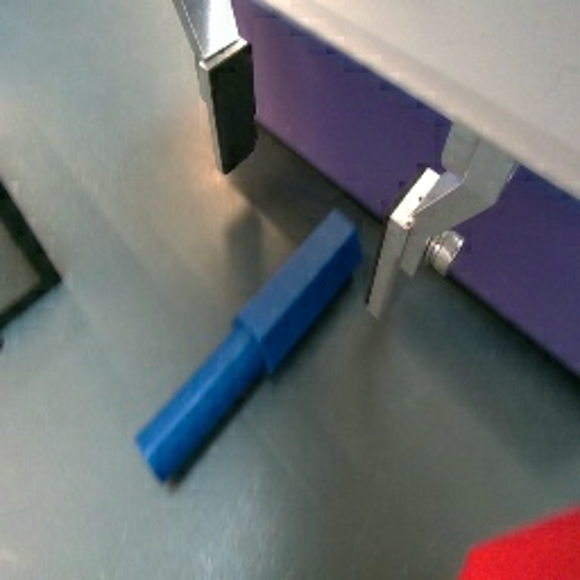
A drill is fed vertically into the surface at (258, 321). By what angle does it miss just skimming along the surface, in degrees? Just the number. 89
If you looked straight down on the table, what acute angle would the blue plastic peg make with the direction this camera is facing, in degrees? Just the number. 43
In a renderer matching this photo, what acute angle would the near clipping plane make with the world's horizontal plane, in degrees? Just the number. 36
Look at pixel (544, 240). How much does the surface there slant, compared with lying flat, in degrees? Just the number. 90
